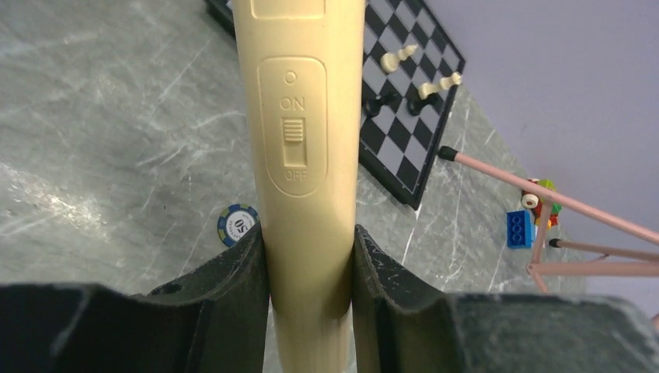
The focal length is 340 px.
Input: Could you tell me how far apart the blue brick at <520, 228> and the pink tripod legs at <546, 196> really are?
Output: ~16.2 centimetres
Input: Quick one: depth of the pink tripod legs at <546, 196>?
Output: ~43.7 centimetres
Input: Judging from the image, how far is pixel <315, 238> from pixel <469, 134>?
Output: ~53.9 centimetres
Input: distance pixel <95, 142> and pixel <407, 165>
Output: ~32.1 centimetres
